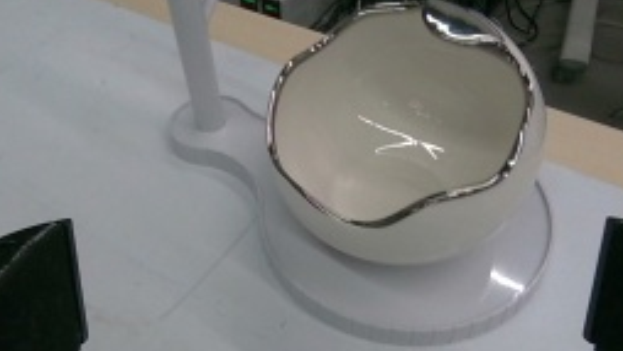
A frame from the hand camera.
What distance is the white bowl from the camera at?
30.6 centimeters.
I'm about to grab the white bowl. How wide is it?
12.4 centimeters.
